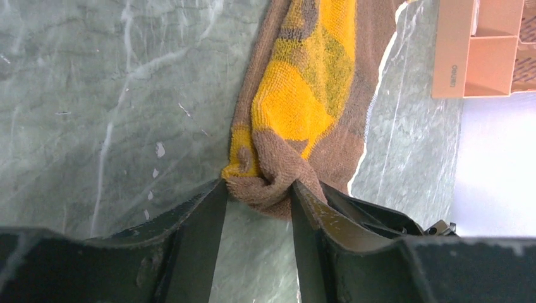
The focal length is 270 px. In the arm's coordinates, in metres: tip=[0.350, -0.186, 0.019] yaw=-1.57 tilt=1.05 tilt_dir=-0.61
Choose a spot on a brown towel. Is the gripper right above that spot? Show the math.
Brown towel: pixel (311, 80)
Going straight down, the gripper lands at: (256, 185)
Error right in the image ≈ 0.039 m
Error up in the image ≈ 0.060 m
Image right, in the arm's axes = (cos(yaw), sin(yaw)) = (cos(-1.57), sin(-1.57)) = (0.001, -1.000)
Image up, in the arm's axes = (-sin(yaw), cos(yaw)) = (1.000, 0.001)
Move = error right * image right + error up * image up = 0.039 * (0.001, -1.000) + 0.060 * (1.000, 0.001) = (0.060, -0.039) m
New position = tip + move = (0.350, -0.186) + (0.060, -0.039) = (0.410, -0.225) m
Distance to move = sqrt(0.060^2 + (-0.039)^2) = 0.072 m
Lined up (within 0.02 m)? 0.072 >= 0.02, so no
